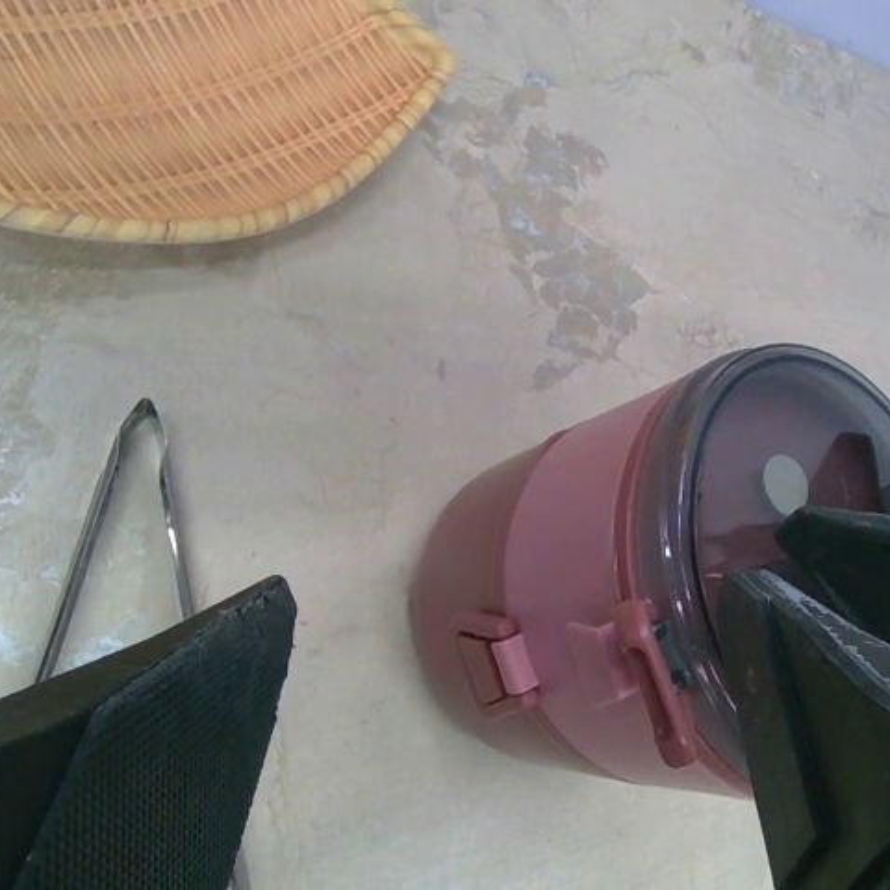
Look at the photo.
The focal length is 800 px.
Input: Is the woven orange fan-shaped tray at pixel (171, 121) located on the left relative to the gripper in this image? (Y/N)
Output: Y
Input: What's the forward offset of the woven orange fan-shaped tray at pixel (171, 121) from the fingertips along the tool axis? [millimeters]
Output: 252
